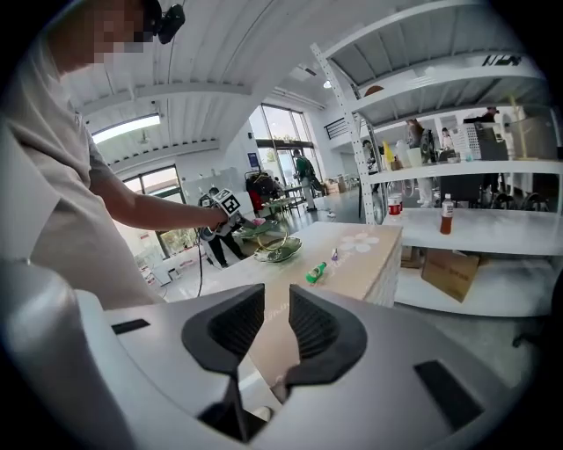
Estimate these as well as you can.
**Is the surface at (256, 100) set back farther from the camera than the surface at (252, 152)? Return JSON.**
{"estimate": false}

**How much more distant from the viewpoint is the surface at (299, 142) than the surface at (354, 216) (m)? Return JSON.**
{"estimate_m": 2.83}

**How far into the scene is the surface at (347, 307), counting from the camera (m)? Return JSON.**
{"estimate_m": 0.07}

